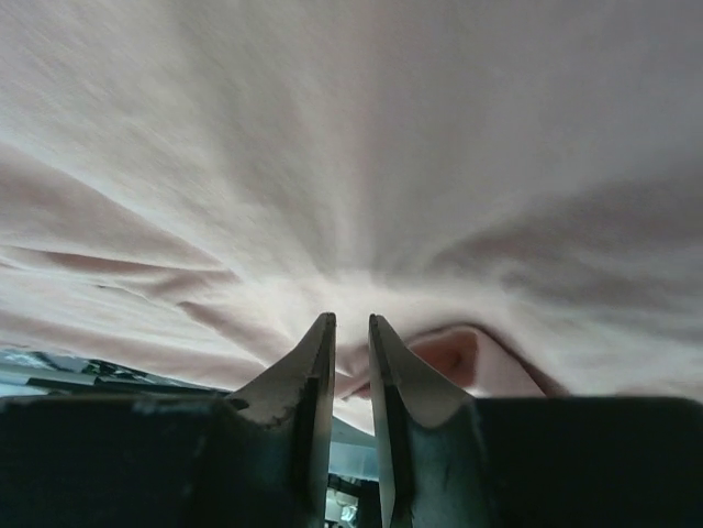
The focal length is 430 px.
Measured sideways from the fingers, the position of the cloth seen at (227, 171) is 3.1 cm left.
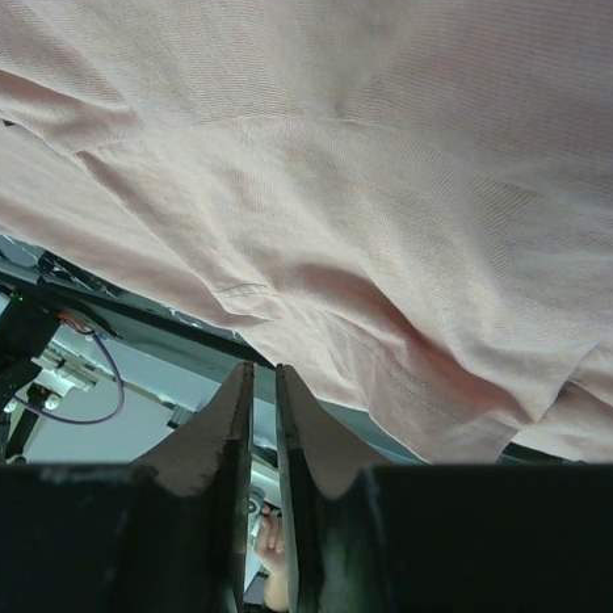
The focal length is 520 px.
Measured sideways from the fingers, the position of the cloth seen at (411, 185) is 3.6 cm right.
